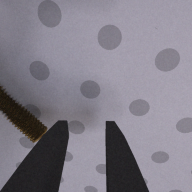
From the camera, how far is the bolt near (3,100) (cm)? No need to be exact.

about 11cm

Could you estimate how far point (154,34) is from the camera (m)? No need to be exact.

about 0.10m

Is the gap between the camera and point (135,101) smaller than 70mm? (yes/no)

no

